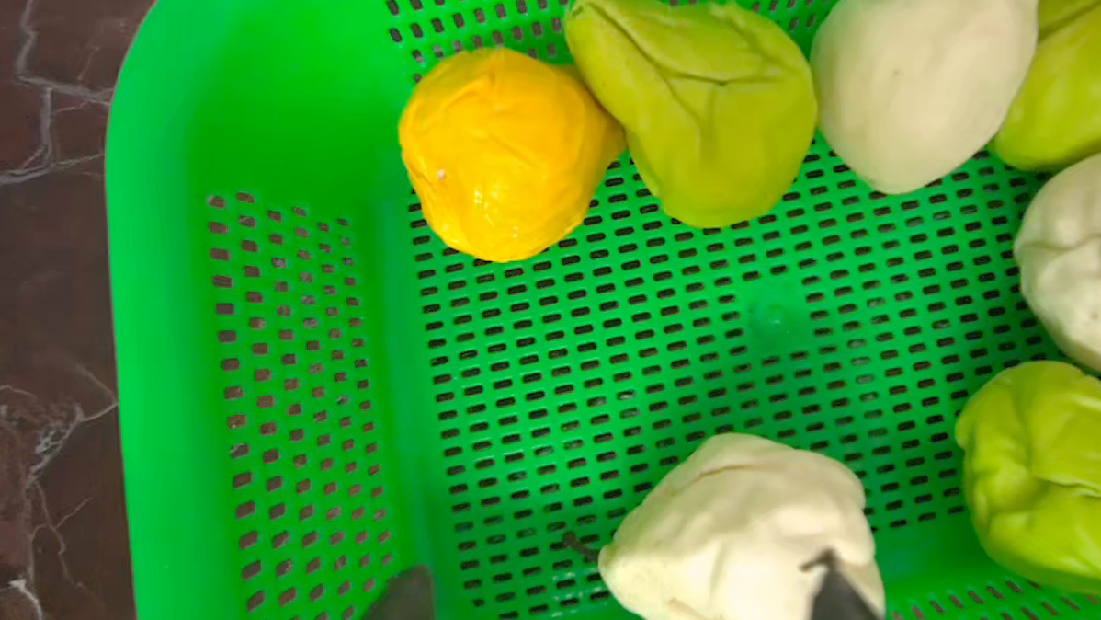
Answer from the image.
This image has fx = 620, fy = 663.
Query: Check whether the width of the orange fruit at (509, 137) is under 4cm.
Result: No
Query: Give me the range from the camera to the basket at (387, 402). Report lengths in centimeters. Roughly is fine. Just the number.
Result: 23
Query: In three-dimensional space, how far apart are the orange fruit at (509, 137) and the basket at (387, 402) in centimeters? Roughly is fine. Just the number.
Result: 11
